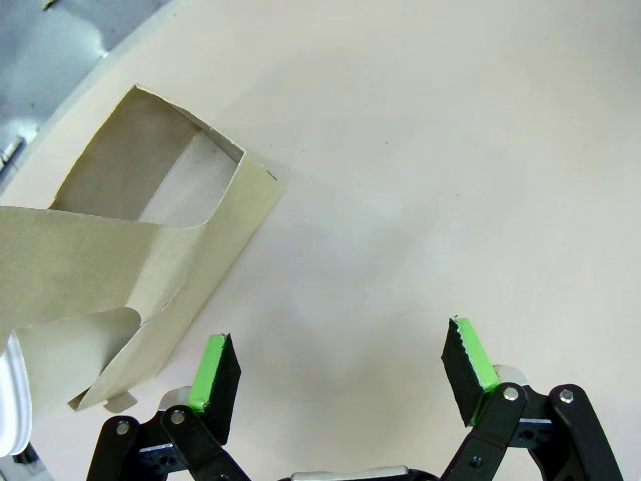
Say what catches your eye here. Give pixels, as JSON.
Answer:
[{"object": "brown cardboard carrier", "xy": [121, 252]}]

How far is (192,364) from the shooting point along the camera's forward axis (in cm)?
25.3

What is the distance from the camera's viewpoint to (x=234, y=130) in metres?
0.26

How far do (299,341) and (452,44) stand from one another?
0.25 m

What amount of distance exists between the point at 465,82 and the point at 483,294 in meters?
0.15

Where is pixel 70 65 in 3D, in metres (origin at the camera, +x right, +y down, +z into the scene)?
(-0.920, -0.663, 0.992)

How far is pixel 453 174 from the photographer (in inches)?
9.17

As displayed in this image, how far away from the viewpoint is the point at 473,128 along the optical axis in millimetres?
232

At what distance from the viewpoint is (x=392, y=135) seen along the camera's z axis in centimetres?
24.1

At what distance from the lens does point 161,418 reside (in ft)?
0.29

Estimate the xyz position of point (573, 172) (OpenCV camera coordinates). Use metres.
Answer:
(0.186, -0.054, 0.218)

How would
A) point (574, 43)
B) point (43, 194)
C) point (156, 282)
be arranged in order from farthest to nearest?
point (43, 194) > point (574, 43) > point (156, 282)

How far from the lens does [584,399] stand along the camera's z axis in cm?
7.7

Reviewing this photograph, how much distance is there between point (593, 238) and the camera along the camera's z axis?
213 millimetres

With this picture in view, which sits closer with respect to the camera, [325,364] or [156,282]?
[156,282]

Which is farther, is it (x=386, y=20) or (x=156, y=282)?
(x=386, y=20)

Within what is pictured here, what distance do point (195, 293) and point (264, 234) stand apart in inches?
2.46

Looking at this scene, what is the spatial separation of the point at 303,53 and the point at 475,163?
0.15 metres
